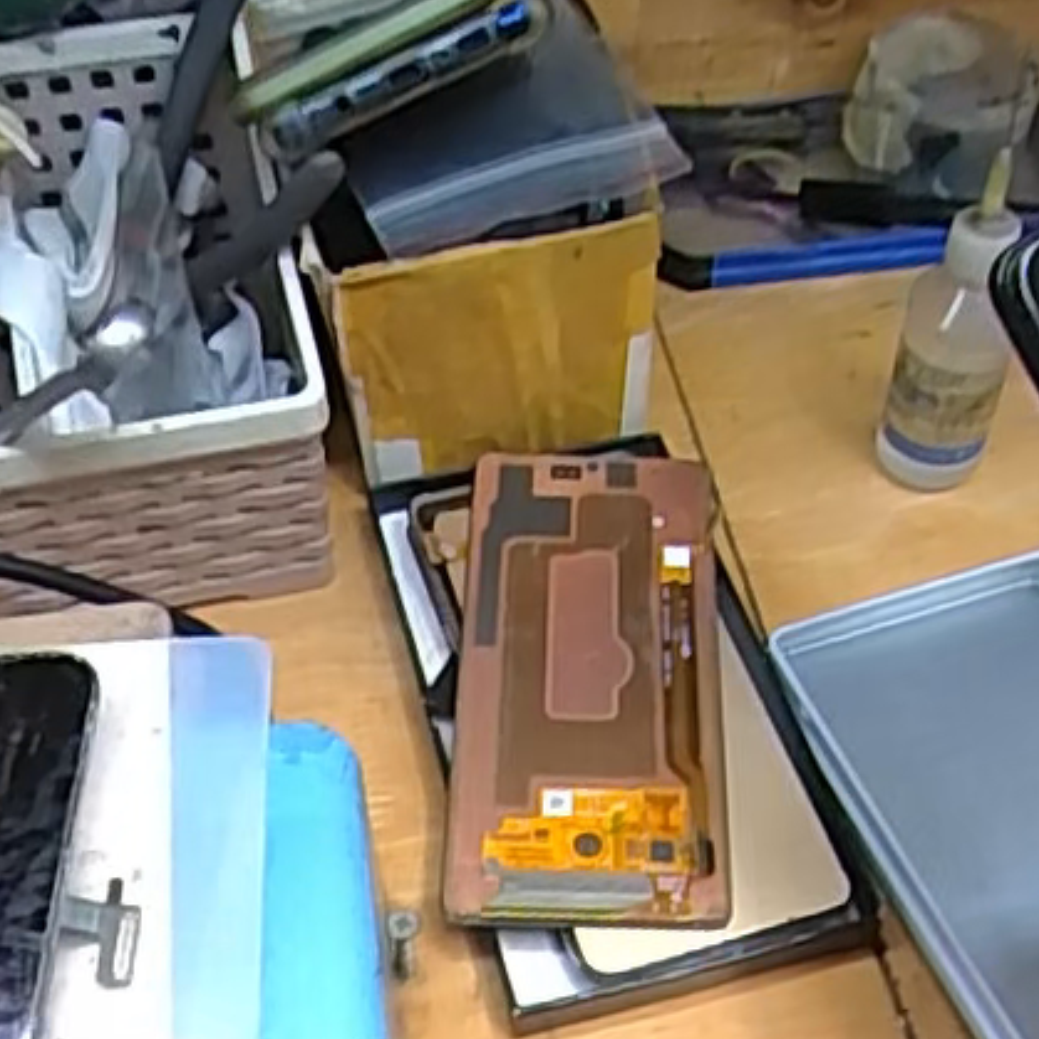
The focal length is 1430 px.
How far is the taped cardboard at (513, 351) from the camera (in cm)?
42.3
